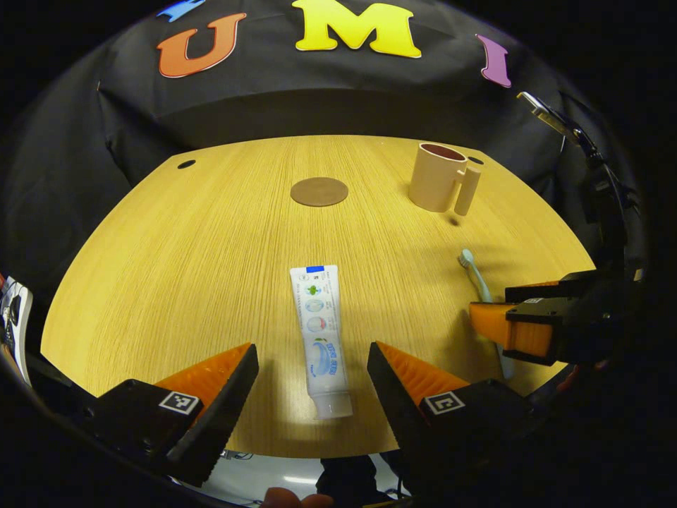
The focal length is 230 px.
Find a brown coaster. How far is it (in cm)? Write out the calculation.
Position in the image: (321, 191)
Edge pixels: (290, 191), (348, 191)
Size in the image = 348 - 290 = 58 px
True size ≈ 8.8 cm
Depth = focal length × true size / size in the image = 230 × 8.8 / 58 = 34.9 cm
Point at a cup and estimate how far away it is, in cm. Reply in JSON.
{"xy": [443, 171], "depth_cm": 24.2}
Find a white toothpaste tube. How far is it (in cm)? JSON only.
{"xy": [314, 279], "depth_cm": 21.0}
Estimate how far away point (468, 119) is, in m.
0.444
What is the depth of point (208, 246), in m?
0.262
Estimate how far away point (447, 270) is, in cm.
23.0
